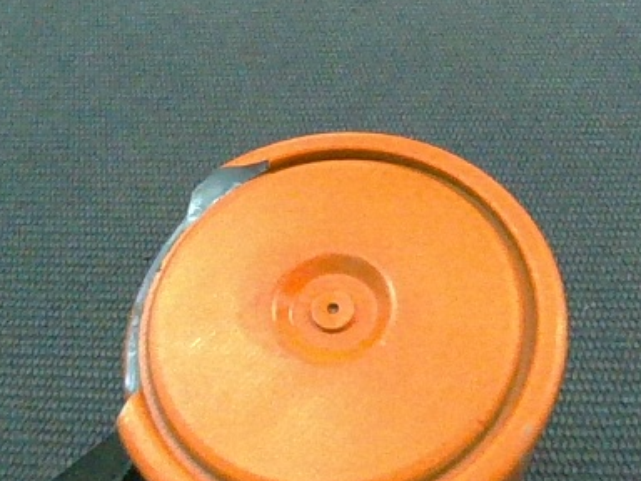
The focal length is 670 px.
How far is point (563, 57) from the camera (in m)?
0.200
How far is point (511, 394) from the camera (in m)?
0.063
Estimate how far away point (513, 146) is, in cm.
18.0
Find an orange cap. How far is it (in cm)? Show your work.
Pixel: (346, 349)
Edges: (160, 257), (533, 444)
Span in pixels = √((533 − 160)² + (444 − 257)²) = 417 px
Real span ≈ 4.3 cm
Distance from the camera = focal length × real span / span in pixels = 670 × 4.3 / 417 = 6.9 cm
